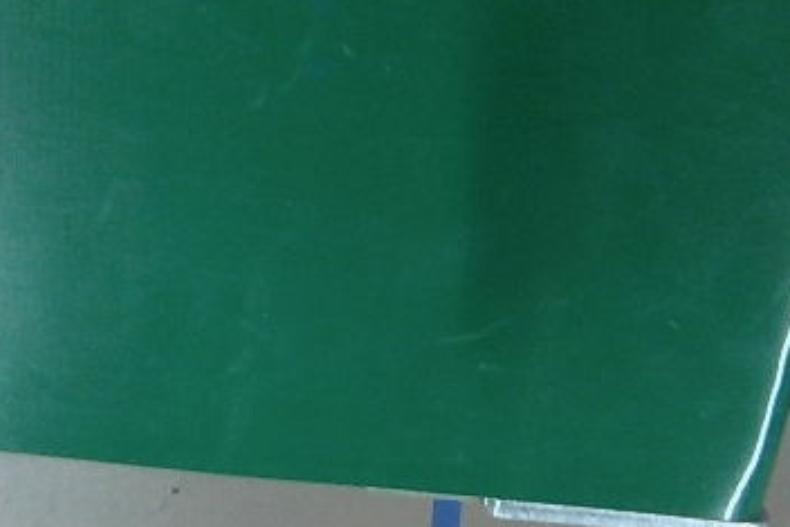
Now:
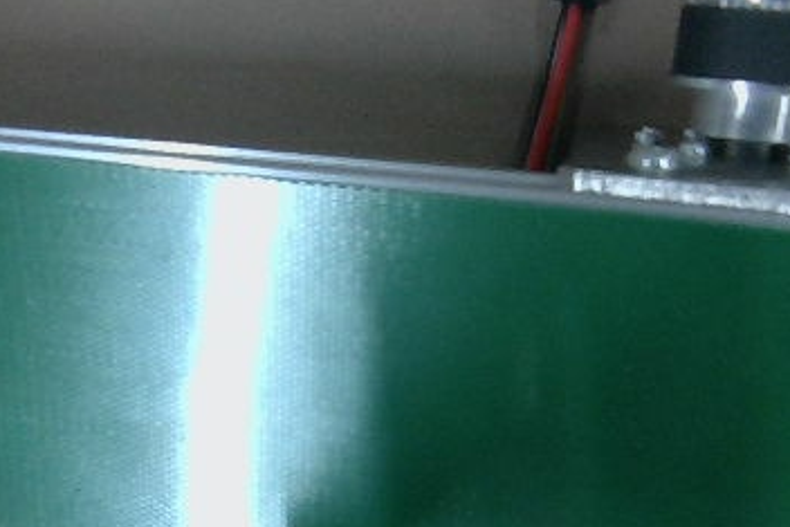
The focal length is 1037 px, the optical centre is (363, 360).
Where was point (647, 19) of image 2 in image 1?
out of view
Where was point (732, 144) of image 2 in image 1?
out of view
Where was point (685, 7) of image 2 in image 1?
out of view
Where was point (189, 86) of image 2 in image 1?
out of view
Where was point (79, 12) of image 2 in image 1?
out of view
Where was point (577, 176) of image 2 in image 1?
out of view
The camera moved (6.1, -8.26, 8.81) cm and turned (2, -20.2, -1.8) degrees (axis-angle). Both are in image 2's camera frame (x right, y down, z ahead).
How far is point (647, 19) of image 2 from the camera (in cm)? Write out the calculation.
In image 1: out of view, so can't triangulate
Depth by eye ≈ 19.1 cm
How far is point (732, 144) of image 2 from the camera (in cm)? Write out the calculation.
In image 1: out of view, so can't triangulate
Depth by eye ≈ 14.9 cm
